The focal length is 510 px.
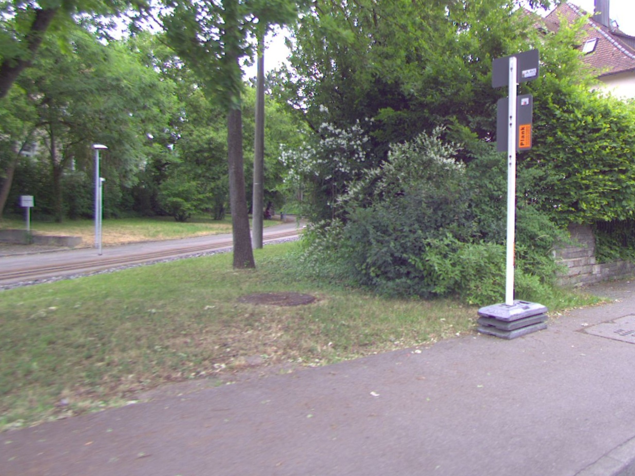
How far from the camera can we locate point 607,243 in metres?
8.98

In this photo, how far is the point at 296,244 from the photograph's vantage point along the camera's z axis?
47.9 feet

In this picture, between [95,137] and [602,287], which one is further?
[95,137]

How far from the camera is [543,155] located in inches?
317

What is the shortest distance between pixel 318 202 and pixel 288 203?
0.74 meters

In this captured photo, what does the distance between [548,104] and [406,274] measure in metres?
3.84

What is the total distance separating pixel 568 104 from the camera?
830cm

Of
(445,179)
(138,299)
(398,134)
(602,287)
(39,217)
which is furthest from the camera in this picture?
(39,217)

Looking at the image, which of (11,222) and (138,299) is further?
(11,222)

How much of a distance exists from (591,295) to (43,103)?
1011 inches

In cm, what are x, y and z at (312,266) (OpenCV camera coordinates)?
(-8, 54, 994)

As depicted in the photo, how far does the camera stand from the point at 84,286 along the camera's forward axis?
8.40 metres

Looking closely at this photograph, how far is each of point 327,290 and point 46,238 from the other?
58.3ft

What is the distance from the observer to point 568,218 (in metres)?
8.02

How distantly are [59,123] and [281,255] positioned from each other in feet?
61.4

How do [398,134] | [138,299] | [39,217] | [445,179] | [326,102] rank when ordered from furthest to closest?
[39,217] → [326,102] → [398,134] → [445,179] → [138,299]

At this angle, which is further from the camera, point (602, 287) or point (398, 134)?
point (398, 134)

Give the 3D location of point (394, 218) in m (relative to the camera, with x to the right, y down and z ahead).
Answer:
(1.24, -0.29, 8.03)

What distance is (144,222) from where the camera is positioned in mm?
30169

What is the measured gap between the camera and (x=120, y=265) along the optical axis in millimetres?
12424

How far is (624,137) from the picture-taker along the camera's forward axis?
319 inches

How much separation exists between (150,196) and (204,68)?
125 ft

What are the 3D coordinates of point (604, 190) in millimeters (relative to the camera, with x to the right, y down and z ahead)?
(4819, -759, 8072)
